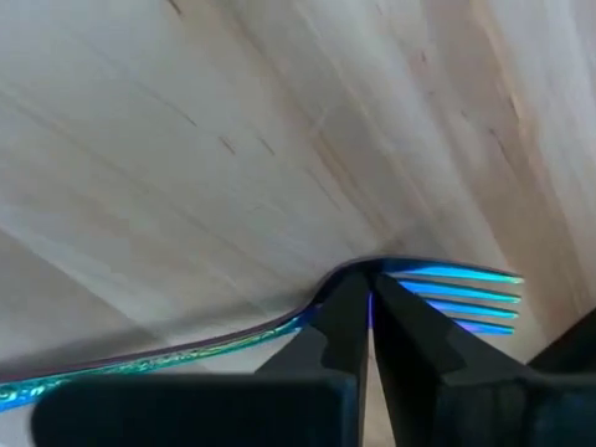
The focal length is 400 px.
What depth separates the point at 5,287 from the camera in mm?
90

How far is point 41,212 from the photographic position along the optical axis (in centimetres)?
8.5

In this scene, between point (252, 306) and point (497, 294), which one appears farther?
point (497, 294)

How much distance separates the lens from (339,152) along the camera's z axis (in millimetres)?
96

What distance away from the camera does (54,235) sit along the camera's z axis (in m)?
0.088

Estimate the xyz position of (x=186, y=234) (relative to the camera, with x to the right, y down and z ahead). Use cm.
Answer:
(-2.5, 0.2, 9.5)

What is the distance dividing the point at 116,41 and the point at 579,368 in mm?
175

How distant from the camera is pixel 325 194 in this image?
9.9 centimetres

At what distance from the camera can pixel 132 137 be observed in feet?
0.274

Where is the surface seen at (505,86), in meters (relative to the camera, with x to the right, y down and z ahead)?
(0.054, -0.035, 0.099)

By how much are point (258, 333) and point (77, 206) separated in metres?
0.053

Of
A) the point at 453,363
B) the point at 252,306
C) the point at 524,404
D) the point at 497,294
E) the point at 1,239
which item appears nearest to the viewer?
the point at 524,404

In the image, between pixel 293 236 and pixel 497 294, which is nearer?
pixel 293 236

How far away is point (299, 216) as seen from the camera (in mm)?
100

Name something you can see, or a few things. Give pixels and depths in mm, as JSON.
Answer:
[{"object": "tines", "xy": [466, 291], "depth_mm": 124}, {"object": "iridescent teal fork", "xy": [162, 360], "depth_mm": 104}]

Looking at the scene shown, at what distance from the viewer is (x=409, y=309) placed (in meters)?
0.079

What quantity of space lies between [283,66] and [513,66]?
5.9 cm

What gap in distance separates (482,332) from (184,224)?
10.5cm
